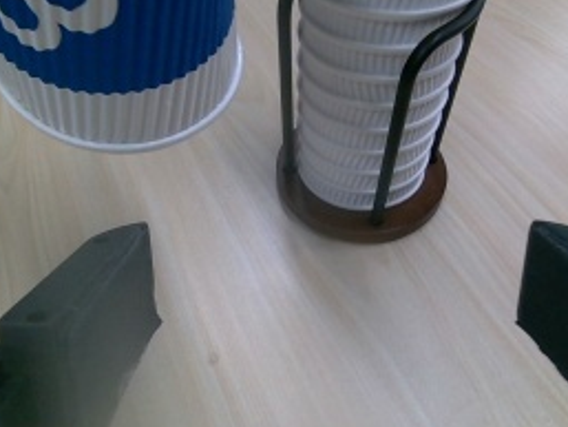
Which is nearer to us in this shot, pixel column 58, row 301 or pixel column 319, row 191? pixel column 58, row 301
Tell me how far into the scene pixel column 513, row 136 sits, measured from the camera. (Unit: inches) 13.1
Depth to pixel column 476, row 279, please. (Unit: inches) 10.4
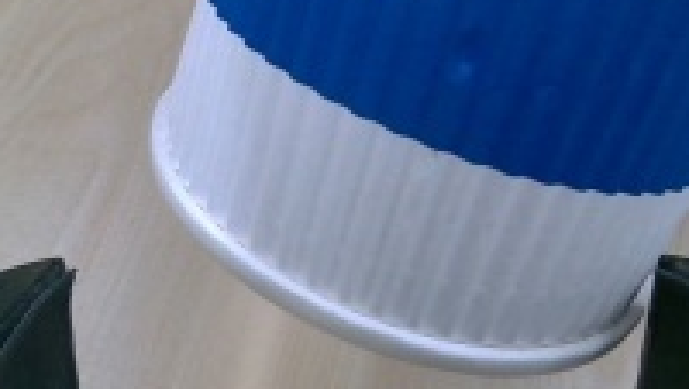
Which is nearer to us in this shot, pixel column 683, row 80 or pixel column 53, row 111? pixel column 683, row 80
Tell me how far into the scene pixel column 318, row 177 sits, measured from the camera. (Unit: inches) 3.1
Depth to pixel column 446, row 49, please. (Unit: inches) 2.8
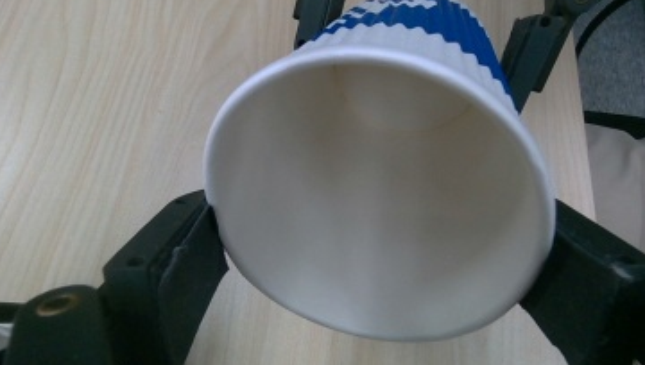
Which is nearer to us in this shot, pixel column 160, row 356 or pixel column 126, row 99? pixel column 160, row 356
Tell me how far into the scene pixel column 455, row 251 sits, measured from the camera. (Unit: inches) 3.7
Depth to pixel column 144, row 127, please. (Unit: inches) 9.8
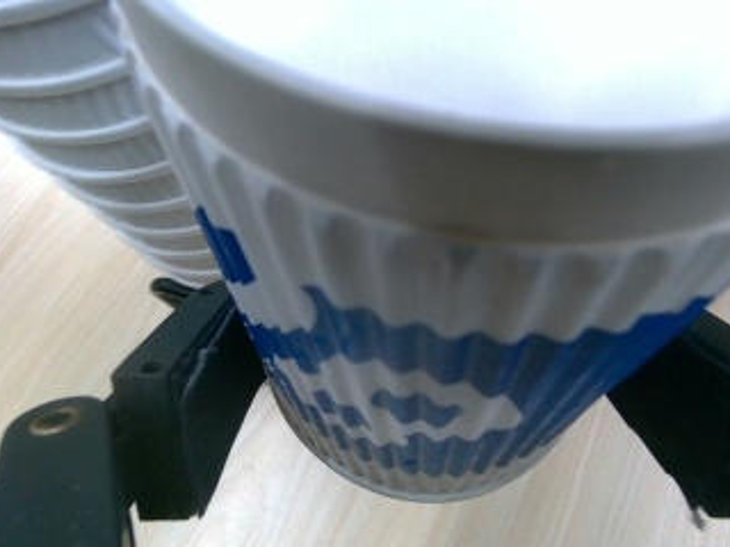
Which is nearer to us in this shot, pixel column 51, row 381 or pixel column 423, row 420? pixel column 423, row 420
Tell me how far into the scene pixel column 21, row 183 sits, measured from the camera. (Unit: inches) 15.1
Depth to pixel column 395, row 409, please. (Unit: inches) 2.7
